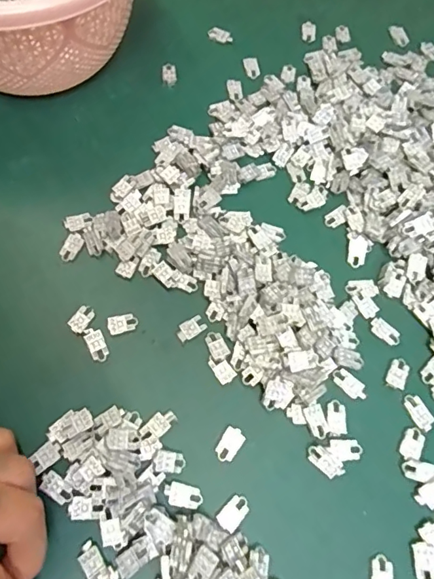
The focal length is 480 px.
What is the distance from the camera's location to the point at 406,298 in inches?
10.25

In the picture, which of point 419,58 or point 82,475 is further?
point 419,58

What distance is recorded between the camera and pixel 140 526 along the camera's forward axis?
8.00 inches

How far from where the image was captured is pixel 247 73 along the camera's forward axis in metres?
0.292

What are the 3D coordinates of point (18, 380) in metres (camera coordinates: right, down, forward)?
(-0.093, 0.042, 0.220)

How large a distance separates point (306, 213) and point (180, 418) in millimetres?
127

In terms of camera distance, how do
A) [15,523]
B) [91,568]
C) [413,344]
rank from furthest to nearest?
1. [413,344]
2. [91,568]
3. [15,523]

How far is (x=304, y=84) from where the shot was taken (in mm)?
295

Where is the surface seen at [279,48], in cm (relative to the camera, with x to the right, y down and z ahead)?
(4.0, -15.6, 30.1)

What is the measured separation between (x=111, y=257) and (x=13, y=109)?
0.361 feet

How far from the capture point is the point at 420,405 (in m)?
0.244

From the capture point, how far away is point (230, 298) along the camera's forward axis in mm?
240

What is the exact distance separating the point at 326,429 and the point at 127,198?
0.148 m

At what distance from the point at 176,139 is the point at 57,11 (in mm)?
99

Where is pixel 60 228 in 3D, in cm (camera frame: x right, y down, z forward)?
(-8.3, -3.3, 24.4)

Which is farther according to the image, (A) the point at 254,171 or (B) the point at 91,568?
(A) the point at 254,171

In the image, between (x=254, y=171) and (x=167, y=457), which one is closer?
(x=167, y=457)

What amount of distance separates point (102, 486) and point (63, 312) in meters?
0.080

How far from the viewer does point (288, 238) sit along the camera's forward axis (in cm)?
26.2

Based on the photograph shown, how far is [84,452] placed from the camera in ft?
0.697

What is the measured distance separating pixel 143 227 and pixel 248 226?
0.182ft

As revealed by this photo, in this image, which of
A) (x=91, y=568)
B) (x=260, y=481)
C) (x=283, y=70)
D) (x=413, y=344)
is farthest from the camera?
(x=283, y=70)

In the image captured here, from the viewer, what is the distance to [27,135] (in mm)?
256
